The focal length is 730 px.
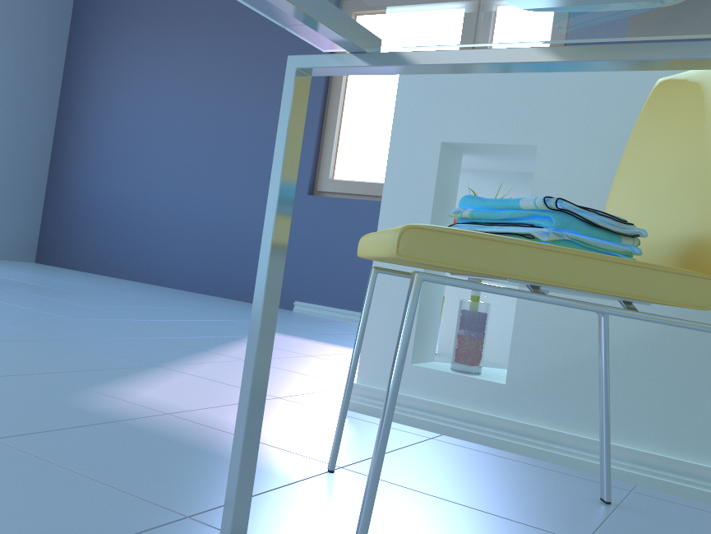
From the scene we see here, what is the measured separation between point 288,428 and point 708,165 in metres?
0.87

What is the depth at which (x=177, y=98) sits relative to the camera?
5056 mm

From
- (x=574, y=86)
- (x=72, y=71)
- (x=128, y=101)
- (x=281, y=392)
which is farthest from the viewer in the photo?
(x=72, y=71)

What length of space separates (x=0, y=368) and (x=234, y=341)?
108 centimetres

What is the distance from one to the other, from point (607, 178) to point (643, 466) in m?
0.54

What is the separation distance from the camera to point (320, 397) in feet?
5.81

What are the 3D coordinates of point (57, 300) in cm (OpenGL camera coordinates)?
(-128, -14, -314)

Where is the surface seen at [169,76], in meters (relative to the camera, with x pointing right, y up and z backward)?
(-1.31, 1.34, -5.11)

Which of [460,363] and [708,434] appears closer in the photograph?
[708,434]

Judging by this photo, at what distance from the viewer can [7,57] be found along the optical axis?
17.4 ft

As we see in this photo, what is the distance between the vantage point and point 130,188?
5230 mm

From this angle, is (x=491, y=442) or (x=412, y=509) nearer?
(x=412, y=509)

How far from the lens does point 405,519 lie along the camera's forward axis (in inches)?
38.6

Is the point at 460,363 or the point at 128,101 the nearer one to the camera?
the point at 460,363

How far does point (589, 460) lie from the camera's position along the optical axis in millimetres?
1387

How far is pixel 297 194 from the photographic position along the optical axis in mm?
4484

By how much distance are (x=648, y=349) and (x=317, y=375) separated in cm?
99

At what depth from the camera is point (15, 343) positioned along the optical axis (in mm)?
1920

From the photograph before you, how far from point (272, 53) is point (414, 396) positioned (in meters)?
3.55

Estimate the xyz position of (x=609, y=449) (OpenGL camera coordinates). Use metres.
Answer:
(0.41, -0.29, -1.18)

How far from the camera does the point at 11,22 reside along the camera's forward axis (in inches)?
208

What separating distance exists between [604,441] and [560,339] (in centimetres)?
29

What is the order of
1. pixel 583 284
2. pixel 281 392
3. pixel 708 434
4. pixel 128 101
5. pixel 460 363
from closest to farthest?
pixel 583 284
pixel 708 434
pixel 460 363
pixel 281 392
pixel 128 101
